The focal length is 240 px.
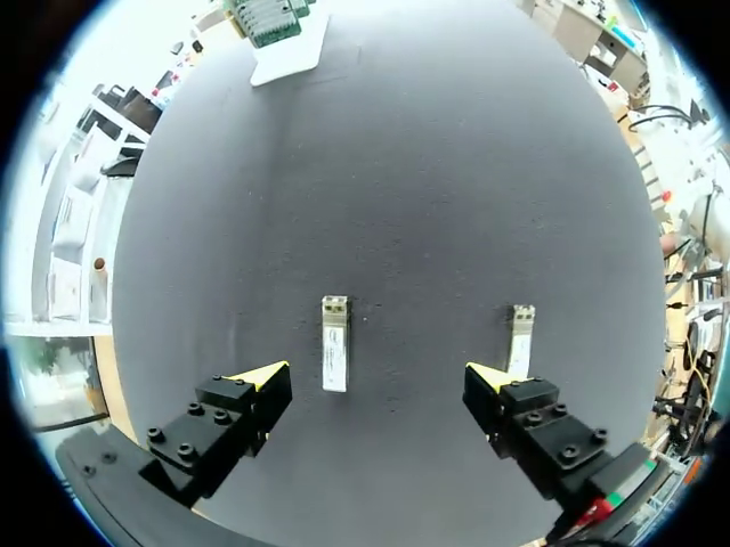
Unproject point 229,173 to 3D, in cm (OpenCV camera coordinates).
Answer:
(-12.4, -8.9, 16.1)

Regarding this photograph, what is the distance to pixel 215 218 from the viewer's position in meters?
0.157

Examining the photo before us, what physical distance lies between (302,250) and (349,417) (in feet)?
0.354

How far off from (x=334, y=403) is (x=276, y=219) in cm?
12.5

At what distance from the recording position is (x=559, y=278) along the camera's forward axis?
0.126 m

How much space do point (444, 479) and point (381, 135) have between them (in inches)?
9.67

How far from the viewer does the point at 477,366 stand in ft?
0.340

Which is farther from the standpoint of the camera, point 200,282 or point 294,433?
point 200,282

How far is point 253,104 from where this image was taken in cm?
17.2

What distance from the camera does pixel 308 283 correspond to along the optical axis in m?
0.142

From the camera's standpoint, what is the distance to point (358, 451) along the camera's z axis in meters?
0.124

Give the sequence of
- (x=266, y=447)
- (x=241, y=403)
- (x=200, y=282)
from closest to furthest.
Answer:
(x=241, y=403)
(x=266, y=447)
(x=200, y=282)

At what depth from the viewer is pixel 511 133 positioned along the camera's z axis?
0.142 m

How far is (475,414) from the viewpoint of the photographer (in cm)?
9.3

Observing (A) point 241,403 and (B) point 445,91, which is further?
(B) point 445,91

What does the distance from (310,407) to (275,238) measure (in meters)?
0.111

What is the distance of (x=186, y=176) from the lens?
0.169 metres

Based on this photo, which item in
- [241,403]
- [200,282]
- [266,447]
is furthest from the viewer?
[200,282]

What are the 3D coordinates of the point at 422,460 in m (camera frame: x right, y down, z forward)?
(0.030, 0.117, 0.119)

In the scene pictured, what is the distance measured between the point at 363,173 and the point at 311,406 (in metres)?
0.153

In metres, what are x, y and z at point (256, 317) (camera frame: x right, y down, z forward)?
(-0.079, 0.025, 0.142)

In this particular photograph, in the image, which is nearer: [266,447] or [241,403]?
[241,403]

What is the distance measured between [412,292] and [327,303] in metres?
0.048
